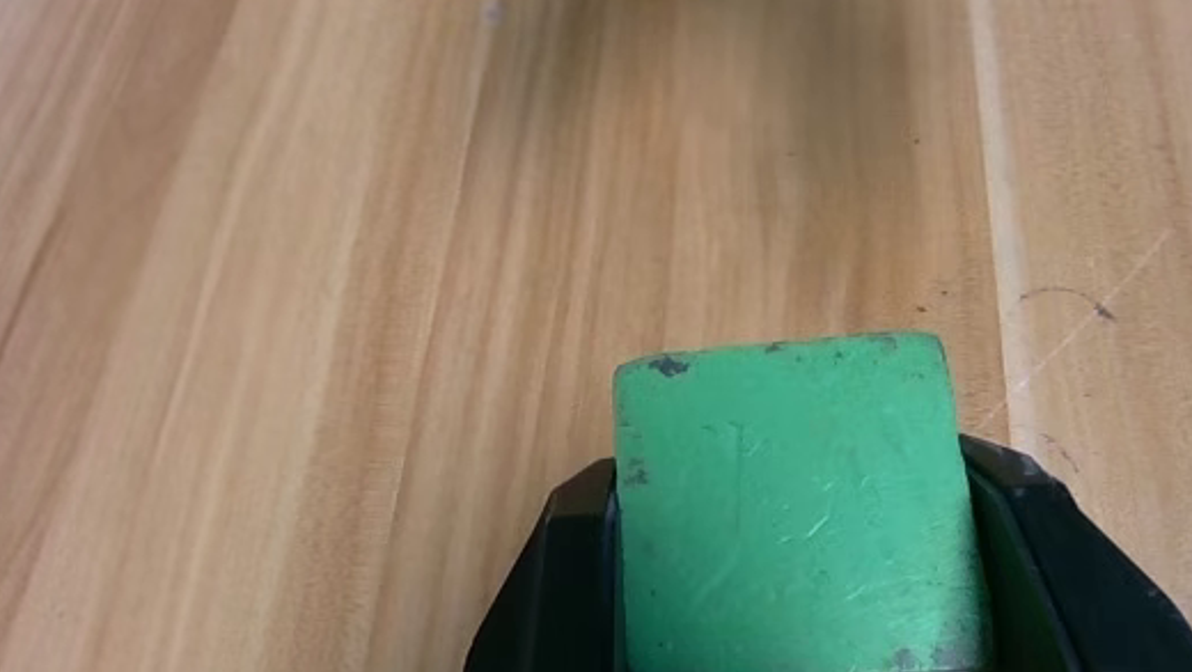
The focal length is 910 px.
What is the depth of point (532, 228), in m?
0.23
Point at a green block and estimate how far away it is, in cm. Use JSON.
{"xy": [803, 574], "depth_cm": 10.5}
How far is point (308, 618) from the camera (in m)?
0.19
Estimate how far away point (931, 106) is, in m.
0.25
